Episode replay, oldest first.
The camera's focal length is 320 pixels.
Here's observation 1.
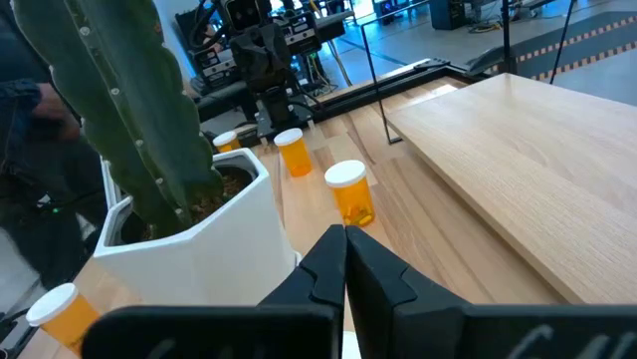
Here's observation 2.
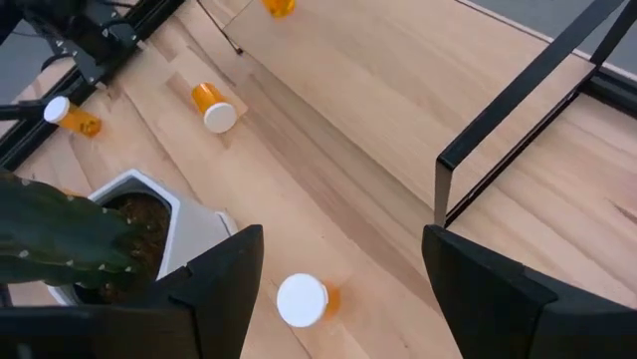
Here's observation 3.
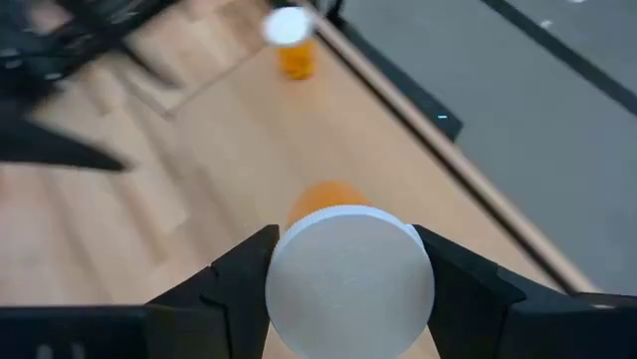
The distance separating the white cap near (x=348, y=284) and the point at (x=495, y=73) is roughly 150.0 cm.
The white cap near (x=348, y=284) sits 8.3 cm from the camera.
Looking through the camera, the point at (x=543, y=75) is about 128.2 cm away.
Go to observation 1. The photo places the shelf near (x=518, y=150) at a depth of 31.9 cm.
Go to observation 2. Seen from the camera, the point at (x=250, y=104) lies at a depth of 46.8 cm.
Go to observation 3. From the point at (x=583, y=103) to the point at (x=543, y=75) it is 17.8 cm.
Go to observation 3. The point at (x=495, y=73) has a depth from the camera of 130.9 cm.
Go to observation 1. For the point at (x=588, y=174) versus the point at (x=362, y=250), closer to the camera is the point at (x=362, y=250).
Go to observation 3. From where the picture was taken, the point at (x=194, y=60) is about 45.9 cm away.
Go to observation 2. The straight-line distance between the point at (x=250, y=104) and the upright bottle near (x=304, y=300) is 29.7 cm.
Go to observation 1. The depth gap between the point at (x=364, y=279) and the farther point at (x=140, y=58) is 10.8 cm.
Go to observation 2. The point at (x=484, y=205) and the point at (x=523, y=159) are 6.3 cm apart.
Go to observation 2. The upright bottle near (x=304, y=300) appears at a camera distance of 28.3 cm.
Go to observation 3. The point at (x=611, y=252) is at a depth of 108.5 cm.
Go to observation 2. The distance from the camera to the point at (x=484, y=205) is 32.2 cm.
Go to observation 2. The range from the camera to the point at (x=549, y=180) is 31.1 cm.
